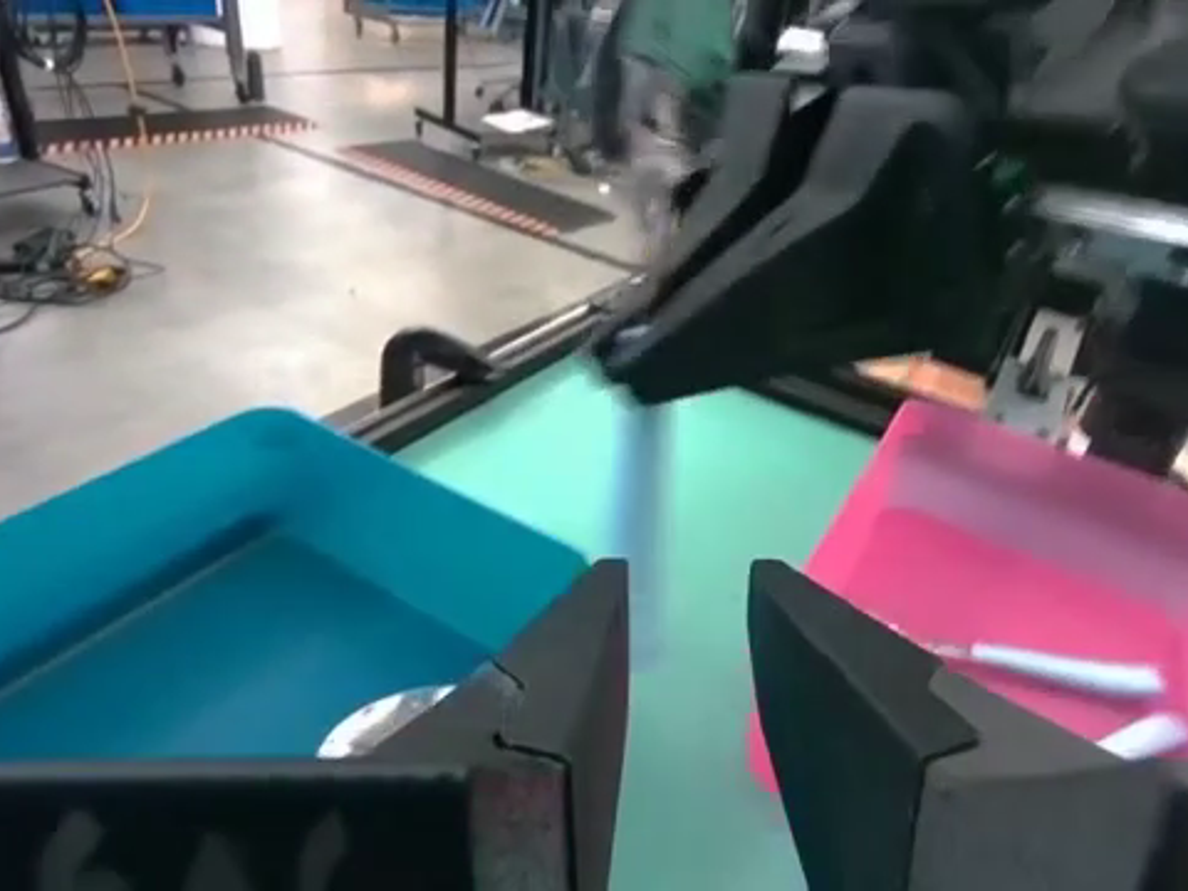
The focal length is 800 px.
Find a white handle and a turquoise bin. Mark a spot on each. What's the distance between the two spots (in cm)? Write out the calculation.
White handle: pixel (1114, 679), depth ≈ 36.6 cm
Turquoise bin: pixel (261, 582), depth ≈ 36.2 cm
Gap in the image plane ≈ 39.4 cm
Depth gap = 36.6 − 36.2 = 0.4 cm
Straight-line distance = √(gap in the image plane² + depth gap²) = √(39.4² + 0.4²) = 39.4 cm
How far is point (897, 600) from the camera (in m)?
0.405
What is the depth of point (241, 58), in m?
4.314
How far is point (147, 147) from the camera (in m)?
3.586
